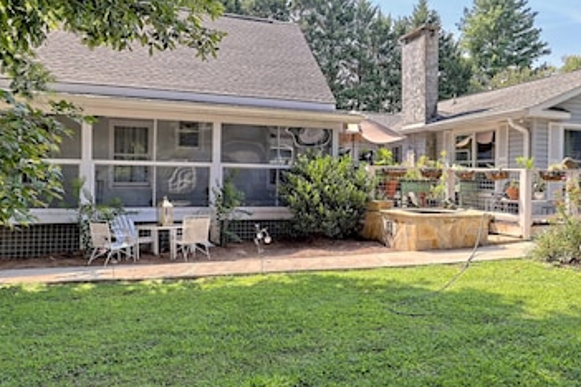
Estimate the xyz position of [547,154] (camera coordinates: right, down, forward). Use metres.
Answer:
(6.79, -1.02, 11.89)

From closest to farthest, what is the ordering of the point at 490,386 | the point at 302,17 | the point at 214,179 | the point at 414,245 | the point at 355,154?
the point at 490,386 → the point at 414,245 → the point at 214,179 → the point at 355,154 → the point at 302,17

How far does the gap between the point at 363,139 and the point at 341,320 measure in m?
9.68

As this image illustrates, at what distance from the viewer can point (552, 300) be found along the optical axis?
16.2 ft

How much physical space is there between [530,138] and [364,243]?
5.72 metres

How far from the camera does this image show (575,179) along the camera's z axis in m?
8.02

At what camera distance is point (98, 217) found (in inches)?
363

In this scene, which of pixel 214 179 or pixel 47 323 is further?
pixel 214 179

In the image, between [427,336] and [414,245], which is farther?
[414,245]

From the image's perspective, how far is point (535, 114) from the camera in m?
11.3

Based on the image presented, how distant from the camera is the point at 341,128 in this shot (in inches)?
455

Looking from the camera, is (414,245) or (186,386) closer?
(186,386)

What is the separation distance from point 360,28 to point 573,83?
79.3 ft

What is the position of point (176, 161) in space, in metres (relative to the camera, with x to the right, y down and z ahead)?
(-2.34, -0.70, 10.67)

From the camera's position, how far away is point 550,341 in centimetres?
368

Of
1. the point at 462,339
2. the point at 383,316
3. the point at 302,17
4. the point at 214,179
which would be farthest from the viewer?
the point at 302,17

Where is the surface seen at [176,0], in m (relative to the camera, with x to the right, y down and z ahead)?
(-1.28, -2.23, 5.74)

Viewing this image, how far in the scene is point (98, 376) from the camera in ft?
11.7

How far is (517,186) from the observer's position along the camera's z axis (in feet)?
33.8

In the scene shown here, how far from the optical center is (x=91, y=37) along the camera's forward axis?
18.2 ft

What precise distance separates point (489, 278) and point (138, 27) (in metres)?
5.29

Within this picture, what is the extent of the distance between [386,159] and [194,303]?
7473 mm

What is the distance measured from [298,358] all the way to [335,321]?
2.97 feet
